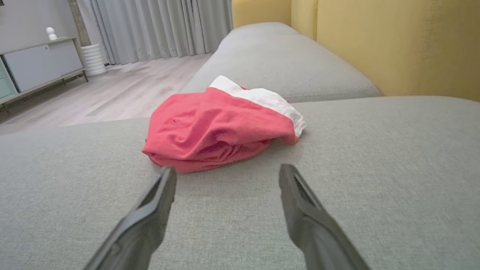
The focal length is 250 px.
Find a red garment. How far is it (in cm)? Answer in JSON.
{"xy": [215, 126], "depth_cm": 25.1}
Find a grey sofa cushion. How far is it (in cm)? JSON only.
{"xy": [304, 78], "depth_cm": 66.5}
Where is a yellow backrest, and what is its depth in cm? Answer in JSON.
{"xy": [435, 12], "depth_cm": 48.0}
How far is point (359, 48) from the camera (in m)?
0.808
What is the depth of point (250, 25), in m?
2.499
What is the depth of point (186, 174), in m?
0.286
